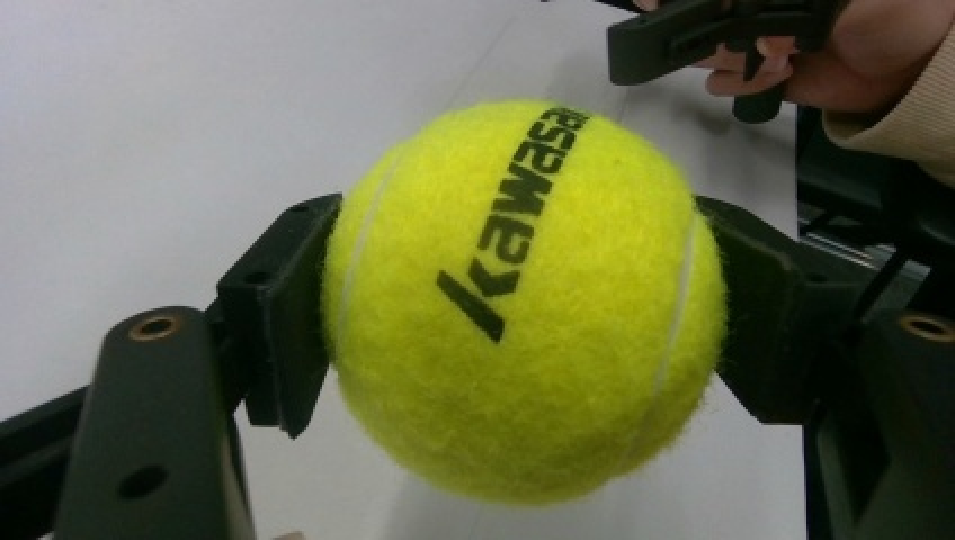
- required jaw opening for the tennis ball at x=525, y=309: 6.6 cm.
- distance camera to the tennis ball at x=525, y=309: 6.7 cm.
